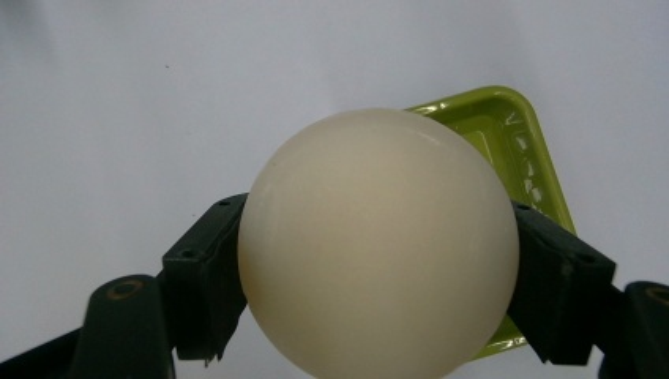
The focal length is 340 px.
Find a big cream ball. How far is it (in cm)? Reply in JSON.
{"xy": [379, 232], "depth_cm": 6.8}
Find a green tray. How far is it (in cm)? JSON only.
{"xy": [488, 114], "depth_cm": 19.0}
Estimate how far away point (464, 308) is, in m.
0.071
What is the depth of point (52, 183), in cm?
21.8
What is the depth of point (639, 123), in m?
0.205
